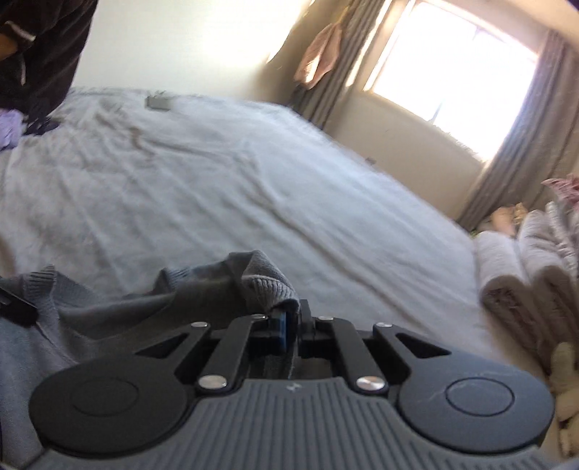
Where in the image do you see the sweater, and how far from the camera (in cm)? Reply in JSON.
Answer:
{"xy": [203, 289], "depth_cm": 16.8}

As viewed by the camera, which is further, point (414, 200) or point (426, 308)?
point (414, 200)

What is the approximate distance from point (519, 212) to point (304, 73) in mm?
2126

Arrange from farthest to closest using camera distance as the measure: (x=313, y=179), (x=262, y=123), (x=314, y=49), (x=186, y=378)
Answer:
(x=314, y=49) → (x=262, y=123) → (x=313, y=179) → (x=186, y=378)

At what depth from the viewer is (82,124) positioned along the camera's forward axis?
0.42 metres

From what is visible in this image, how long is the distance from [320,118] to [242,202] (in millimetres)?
2253

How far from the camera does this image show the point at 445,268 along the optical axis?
0.68m

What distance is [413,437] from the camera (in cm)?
3.7

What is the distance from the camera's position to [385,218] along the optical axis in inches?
30.19

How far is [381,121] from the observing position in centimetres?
224.9

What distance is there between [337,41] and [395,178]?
55.28 inches

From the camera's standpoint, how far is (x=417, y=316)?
41.8cm

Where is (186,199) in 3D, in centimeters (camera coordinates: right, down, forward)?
(-16.3, -6.3, 39.3)

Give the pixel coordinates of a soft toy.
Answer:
(567,383)

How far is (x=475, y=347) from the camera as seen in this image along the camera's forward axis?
41.5cm

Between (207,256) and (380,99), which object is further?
(380,99)

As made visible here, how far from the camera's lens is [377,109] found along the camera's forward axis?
7.318 feet

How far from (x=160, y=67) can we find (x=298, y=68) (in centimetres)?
144.0

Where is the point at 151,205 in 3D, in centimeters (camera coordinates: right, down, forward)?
(-19.8, -4.8, 34.0)
